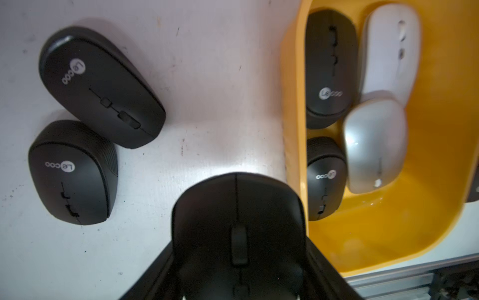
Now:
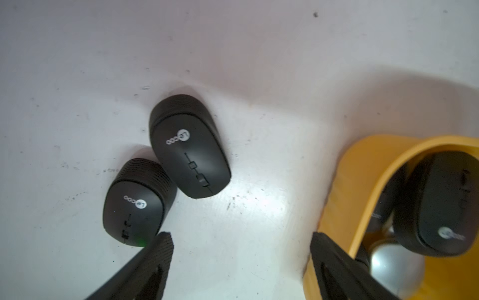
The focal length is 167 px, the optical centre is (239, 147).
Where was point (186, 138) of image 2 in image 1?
[83, 69]
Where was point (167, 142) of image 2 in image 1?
[63, 81]
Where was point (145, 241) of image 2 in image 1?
[98, 212]
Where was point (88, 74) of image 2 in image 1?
out of view
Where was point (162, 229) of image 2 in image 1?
[118, 199]
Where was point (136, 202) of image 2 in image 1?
[61, 166]
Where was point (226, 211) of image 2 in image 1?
[182, 157]
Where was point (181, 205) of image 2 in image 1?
[130, 166]
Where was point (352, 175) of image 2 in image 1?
[286, 53]
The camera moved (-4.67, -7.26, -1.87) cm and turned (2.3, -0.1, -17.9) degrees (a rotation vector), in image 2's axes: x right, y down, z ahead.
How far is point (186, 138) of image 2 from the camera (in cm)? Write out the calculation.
Same point in image 1: (83, 69)
Lens distortion: small, but non-square pixels can throw off triangulation
Estimated depth ≈ 14.3 cm
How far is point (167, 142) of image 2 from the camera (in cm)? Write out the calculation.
Same point in image 1: (63, 81)
Lens distortion: small
Without the rotation = (63, 81) rotated by (-2.3, 0.1, 17.9) degrees = (94, 39)
Parallax in y = 39 − 142 = -103 px
Pixels from centre = 39 − 147 = -108 px
Depth = (focal length × move down − pixels from centre × move ahead) ÷ parallax = (167 × (-7.26) − (-108) × (-1.87)) ÷ (-103) = (-1212.42 − 201.96) ÷ (-103) = -1414.38 ÷ (-103) = 13.7 cm
